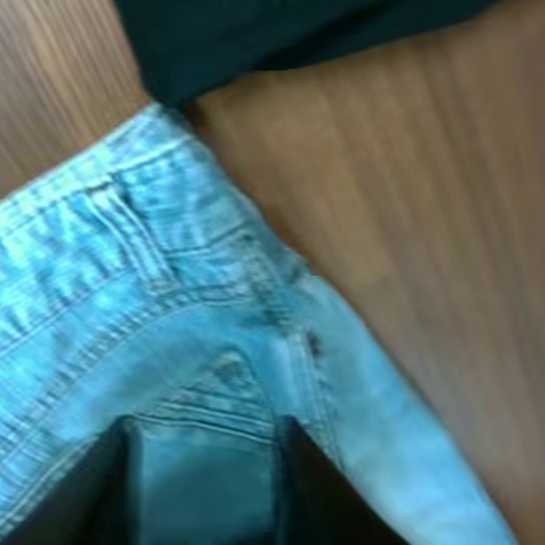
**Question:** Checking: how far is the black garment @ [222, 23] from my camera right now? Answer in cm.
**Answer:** 15.0 cm

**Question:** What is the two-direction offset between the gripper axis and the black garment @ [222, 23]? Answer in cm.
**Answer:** right by 0.4 cm; up by 6.7 cm

